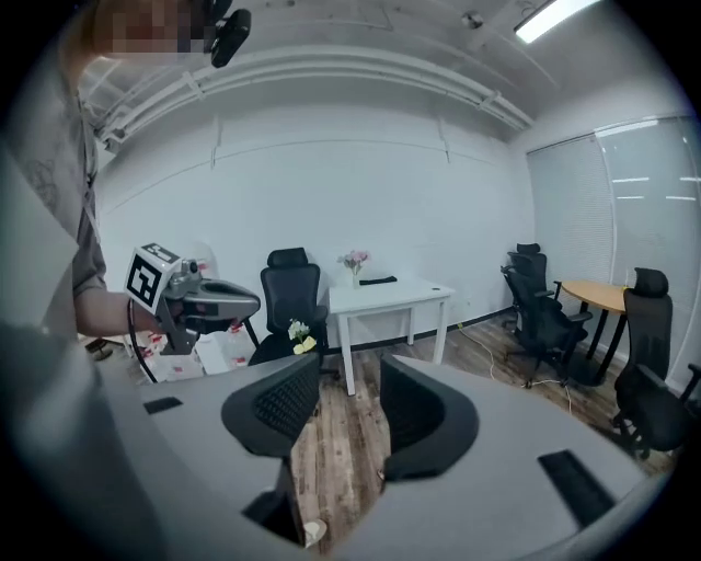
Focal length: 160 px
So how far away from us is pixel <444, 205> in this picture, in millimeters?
1558 mm

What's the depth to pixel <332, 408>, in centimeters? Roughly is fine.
103 cm

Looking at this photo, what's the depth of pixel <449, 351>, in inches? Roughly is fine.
60 in

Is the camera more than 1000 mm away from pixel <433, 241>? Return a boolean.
True

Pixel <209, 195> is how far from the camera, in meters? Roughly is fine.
1.19 m

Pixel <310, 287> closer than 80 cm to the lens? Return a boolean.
False

